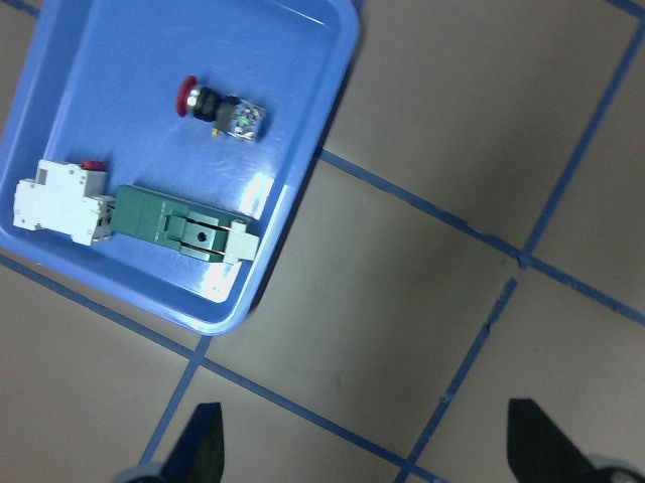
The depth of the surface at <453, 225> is 44.9 centimetres.
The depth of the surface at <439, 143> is 44.0 centimetres.
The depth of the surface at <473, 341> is 46.2 centimetres.
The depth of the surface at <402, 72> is 43.4 centimetres.
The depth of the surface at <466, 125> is 43.8 centimetres.
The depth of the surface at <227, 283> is 46.1 centimetres.
